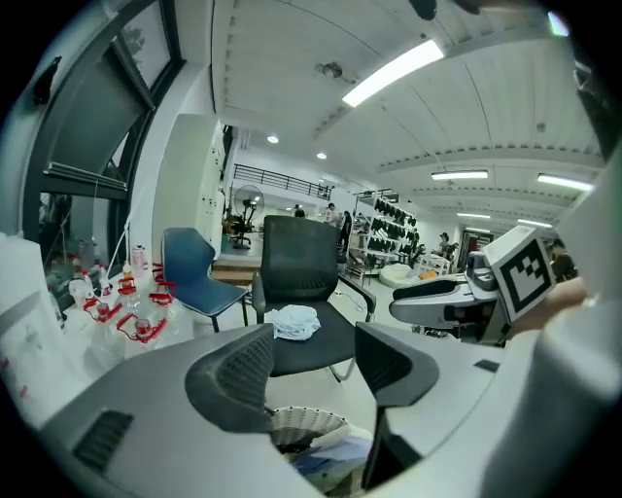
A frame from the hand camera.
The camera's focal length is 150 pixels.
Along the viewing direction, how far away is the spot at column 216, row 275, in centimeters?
178.6 cm

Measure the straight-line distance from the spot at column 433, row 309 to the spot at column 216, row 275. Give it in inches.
88.1 in

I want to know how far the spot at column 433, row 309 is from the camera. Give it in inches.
4.5 in

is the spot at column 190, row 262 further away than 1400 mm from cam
No

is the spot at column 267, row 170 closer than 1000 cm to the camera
Yes

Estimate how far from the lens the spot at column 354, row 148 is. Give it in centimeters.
266.5 cm

